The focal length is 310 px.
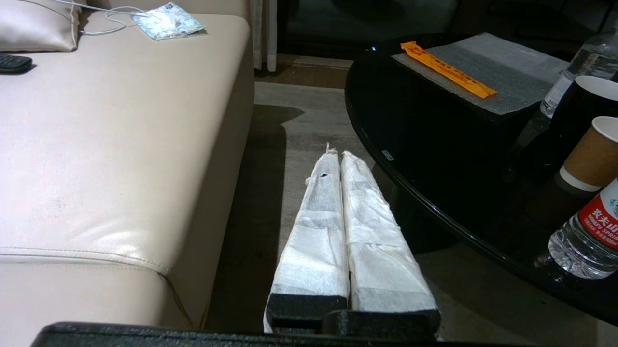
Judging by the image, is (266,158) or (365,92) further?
(266,158)

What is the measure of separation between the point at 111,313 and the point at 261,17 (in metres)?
1.394

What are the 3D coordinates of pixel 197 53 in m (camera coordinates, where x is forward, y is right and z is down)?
(0.682, -0.243, -0.275)

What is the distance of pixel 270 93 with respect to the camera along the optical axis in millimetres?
1438

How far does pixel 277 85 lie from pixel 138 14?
0.765 metres

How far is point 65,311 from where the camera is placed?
29.6 centimetres

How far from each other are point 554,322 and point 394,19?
1463 mm

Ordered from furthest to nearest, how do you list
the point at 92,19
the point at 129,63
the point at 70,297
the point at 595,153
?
1. the point at 92,19
2. the point at 129,63
3. the point at 595,153
4. the point at 70,297

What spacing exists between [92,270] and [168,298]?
83 mm

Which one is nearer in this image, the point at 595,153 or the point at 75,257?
the point at 75,257

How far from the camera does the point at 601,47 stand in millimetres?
542

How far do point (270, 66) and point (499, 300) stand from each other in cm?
139.0

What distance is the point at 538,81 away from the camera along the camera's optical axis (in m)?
0.766

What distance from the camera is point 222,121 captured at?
1.819 feet

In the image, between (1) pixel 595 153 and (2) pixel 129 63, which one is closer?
(1) pixel 595 153

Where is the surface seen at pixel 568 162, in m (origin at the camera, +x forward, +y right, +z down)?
(0.488, 0.409, -0.026)

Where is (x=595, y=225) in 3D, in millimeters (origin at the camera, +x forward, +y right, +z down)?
(329, 303, 50)

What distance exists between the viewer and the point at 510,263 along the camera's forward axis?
1.236 feet

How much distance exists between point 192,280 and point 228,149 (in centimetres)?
27.7

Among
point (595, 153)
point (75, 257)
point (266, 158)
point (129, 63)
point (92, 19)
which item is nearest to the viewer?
point (75, 257)

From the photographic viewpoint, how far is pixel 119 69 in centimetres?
60.6

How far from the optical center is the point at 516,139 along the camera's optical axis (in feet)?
1.893

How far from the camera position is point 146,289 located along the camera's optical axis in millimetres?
328
